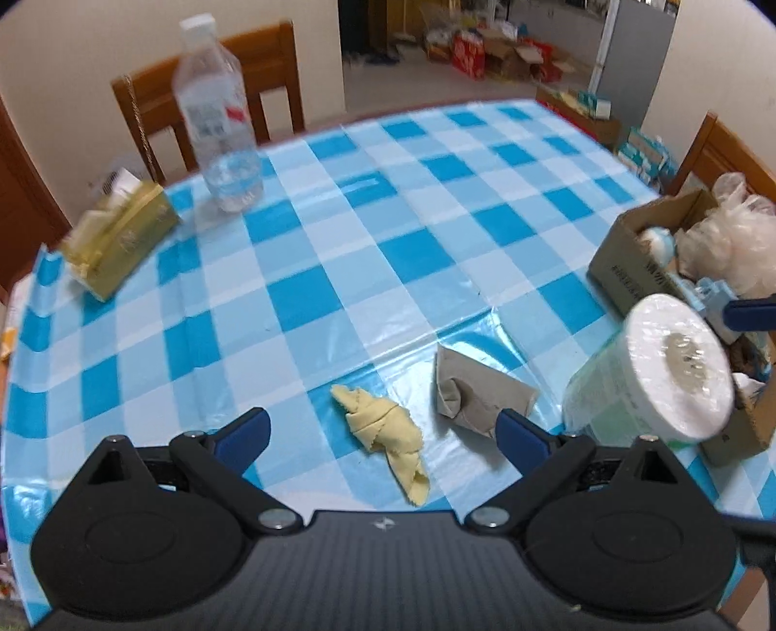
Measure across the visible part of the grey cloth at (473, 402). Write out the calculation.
True span ≈ 4.7 cm
Edge pixels: (462, 427), (490, 366)
Apparent span = √((490 − 462)² + (427 − 366)²) = 67 px
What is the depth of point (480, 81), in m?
2.371
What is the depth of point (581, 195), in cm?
39.0
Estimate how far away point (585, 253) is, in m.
0.336
